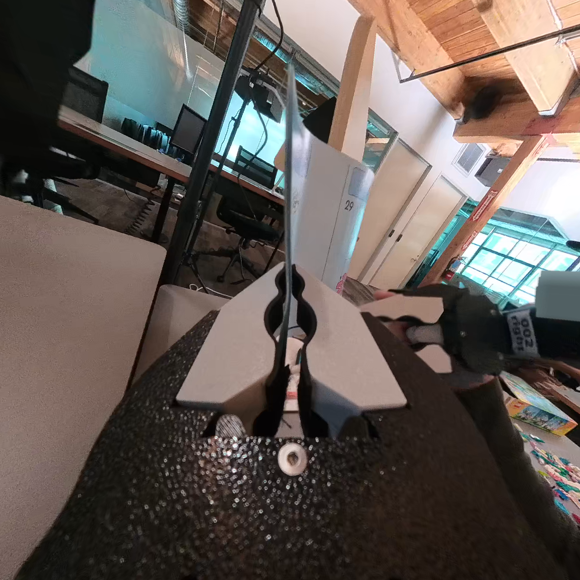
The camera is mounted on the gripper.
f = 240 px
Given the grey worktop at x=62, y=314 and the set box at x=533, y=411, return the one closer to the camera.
The grey worktop.
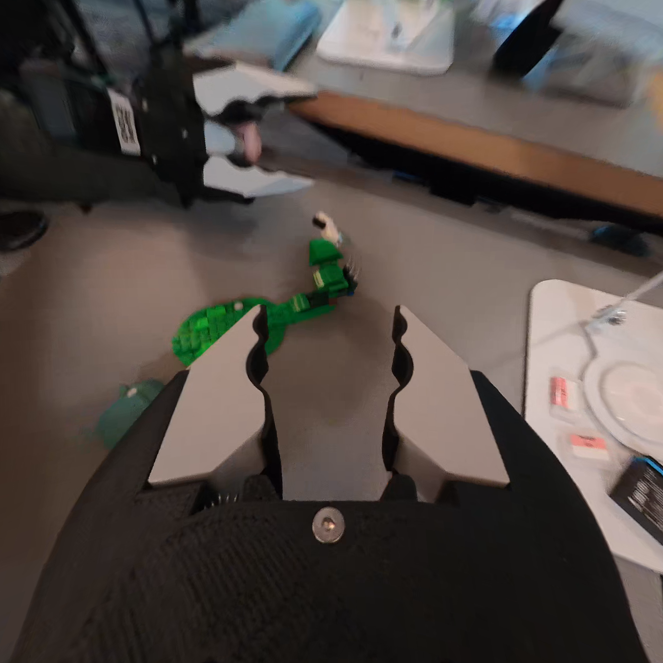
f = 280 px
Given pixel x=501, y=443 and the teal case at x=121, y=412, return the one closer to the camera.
Pixel x=501, y=443.
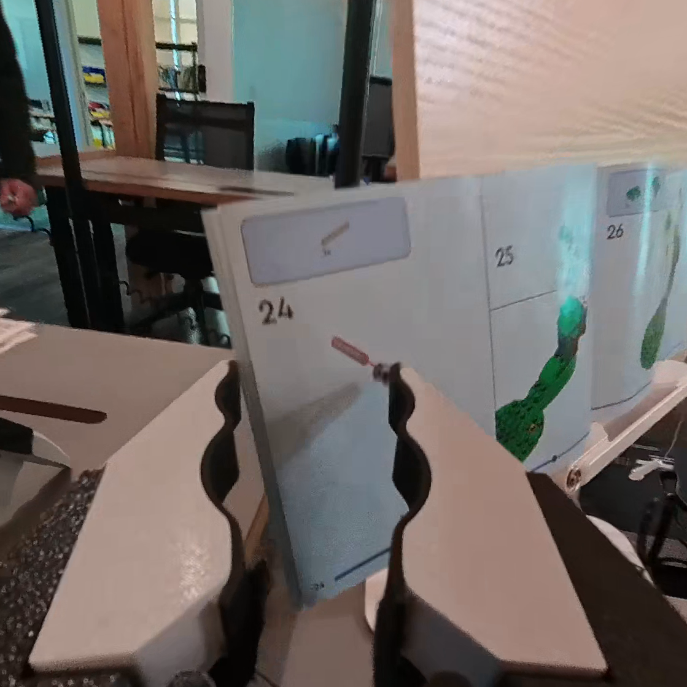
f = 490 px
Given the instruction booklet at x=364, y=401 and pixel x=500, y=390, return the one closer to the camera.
The instruction booklet at x=364, y=401.
